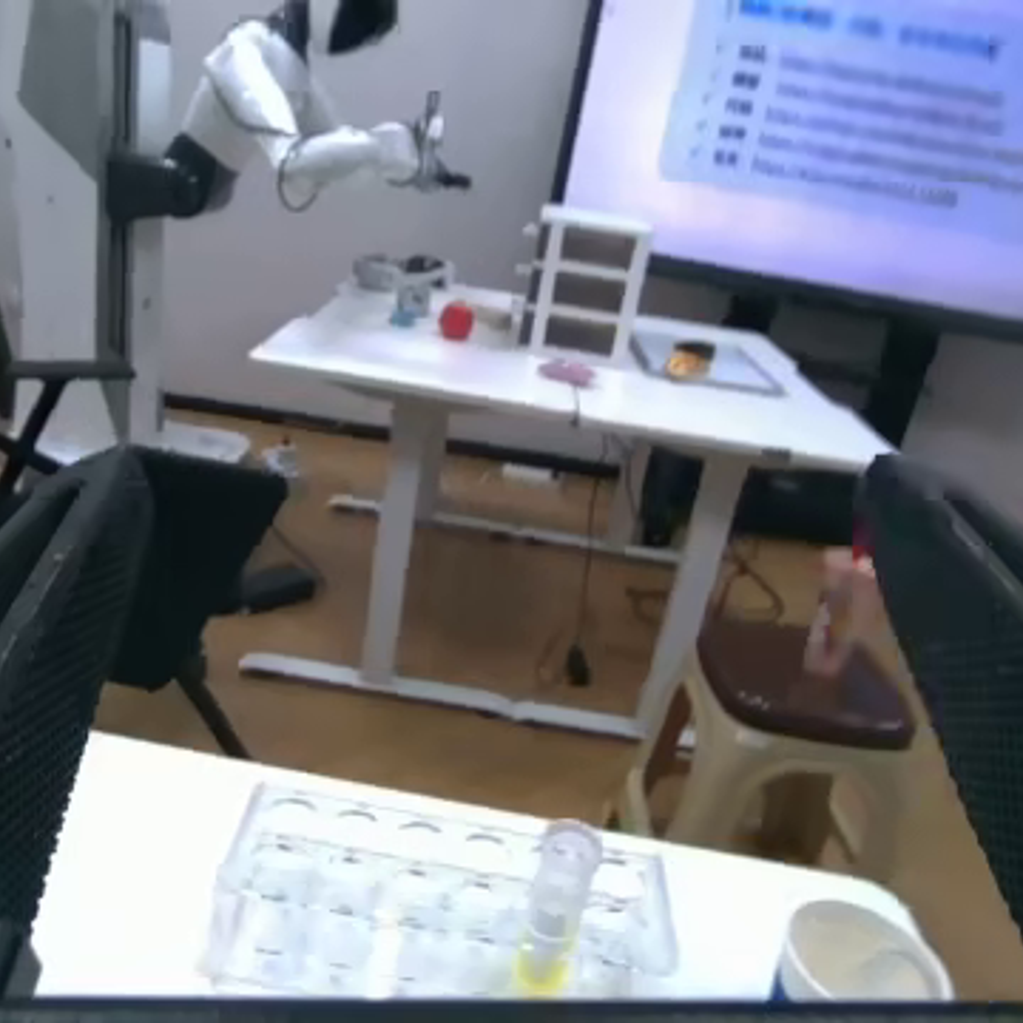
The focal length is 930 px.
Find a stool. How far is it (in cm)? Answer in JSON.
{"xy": [799, 728], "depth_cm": 127.0}
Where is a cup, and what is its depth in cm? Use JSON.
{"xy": [851, 961], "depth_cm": 45.2}
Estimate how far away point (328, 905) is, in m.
0.480
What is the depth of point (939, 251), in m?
2.674
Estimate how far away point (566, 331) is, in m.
1.970
